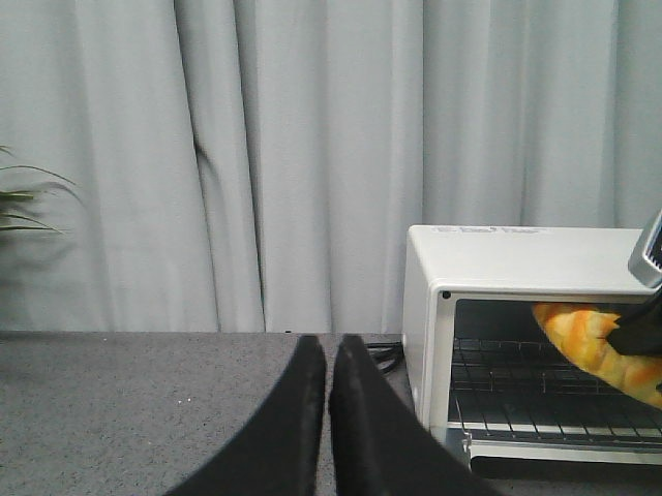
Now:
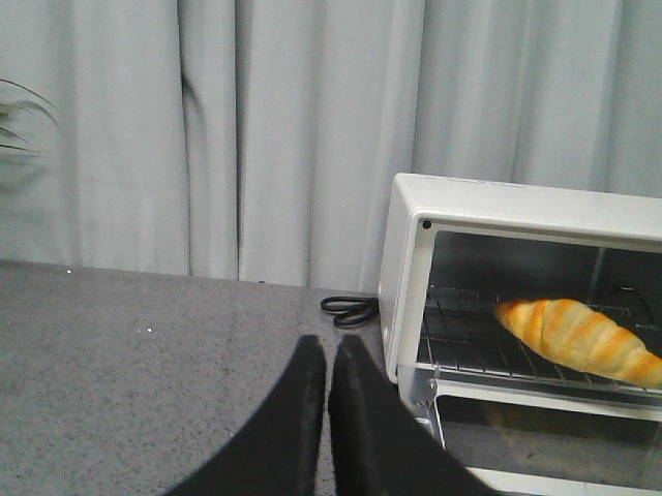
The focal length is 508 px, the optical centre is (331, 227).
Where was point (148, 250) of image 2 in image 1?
[177, 310]
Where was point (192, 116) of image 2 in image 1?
[208, 180]
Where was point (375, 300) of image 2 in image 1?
[400, 346]
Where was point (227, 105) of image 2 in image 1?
[240, 169]
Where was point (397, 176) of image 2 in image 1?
[411, 229]
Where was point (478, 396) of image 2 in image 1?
[510, 452]
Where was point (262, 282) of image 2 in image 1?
[288, 332]
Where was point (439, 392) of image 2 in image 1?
[472, 453]
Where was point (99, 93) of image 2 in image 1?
[118, 168]
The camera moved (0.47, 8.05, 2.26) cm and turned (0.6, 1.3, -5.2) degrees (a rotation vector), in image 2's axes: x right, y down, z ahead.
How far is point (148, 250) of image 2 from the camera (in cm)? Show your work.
In image 1: (177, 310)
Lens distortion: small
Without the rotation = (177, 310) rotated by (-0.6, -1.3, 5.2) degrees = (157, 301)
Disparity in y = 301 - 250 = 51 px
Pixels from centre = 301 - 227 = 74 px
Depth = (focal length × move down - pixels from centre × move ahead) / disparity = (508 × 8.05 - 74 × 2.26) / 51 = (4089.4 - 167.24) / 51 = 3922.16 / 51 = 76.9 cm
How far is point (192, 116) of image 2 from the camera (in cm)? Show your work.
In image 1: (208, 180)
Lens distortion: small
Without the rotation = (208, 180) rotated by (-0.6, -1.3, 5.2) degrees = (200, 174)
Disparity in y = 174 - 116 = 58 px
Pixels from centre = 174 - 227 = -53 px
Depth = (focal length × move down - pixels from centre × move ahead) / disparity = (508 × 8.05 - (-53) × 2.26) / 58 = (4089.4 - (-119.78)) / 58 = 4209.18 / 58 = 72.6 cm
